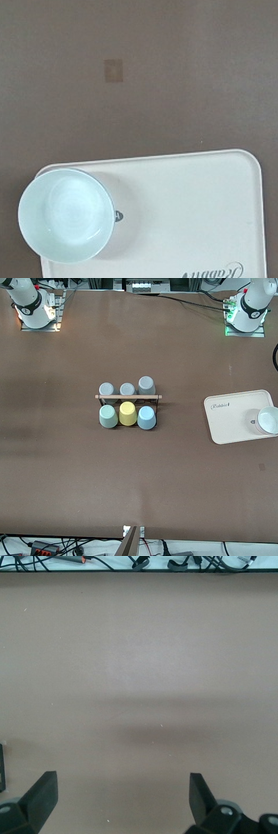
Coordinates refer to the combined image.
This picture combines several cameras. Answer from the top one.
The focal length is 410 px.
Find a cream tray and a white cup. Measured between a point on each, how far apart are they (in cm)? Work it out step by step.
Cream tray: pixel (178, 229), depth ≈ 55.9 cm
White cup: pixel (61, 216), depth ≈ 54.5 cm
Difference across the image ≈ 15.8 cm
Depth difference = 55.9 - 54.5 = 1.4 cm
Straight-line distance = sqrt(difference across the image^2 + depth difference^2) = sqrt(15.8^2 + 1.4^2) = 15.9 cm
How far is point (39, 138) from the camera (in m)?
0.549
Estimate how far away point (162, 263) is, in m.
0.565
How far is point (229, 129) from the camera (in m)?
0.543
